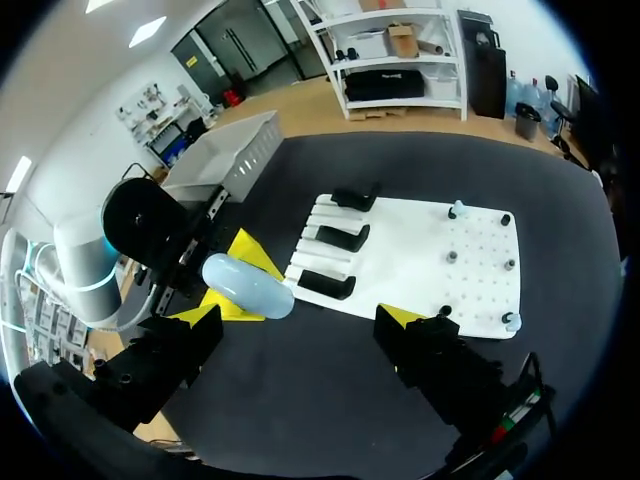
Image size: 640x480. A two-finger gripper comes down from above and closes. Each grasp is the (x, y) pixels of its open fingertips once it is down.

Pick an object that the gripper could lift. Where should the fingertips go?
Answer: [[442, 218], [465, 213]]

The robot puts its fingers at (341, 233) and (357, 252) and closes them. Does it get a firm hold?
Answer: No

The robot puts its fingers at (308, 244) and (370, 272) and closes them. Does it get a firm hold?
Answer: No

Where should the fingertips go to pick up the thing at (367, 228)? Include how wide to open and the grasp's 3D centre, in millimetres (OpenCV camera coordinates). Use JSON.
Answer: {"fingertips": [[312, 244], [381, 239]], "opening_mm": 87, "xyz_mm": [47, 10, 253]}

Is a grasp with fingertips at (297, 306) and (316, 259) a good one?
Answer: Yes

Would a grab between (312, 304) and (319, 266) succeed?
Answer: Yes

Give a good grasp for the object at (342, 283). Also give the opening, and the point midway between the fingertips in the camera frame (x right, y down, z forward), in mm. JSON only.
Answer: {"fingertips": [[324, 306], [336, 271]], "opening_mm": 42, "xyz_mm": [27, 62, 230]}

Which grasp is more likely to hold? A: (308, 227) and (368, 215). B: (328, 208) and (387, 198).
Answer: B

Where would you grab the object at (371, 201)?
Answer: [[354, 217], [359, 191]]

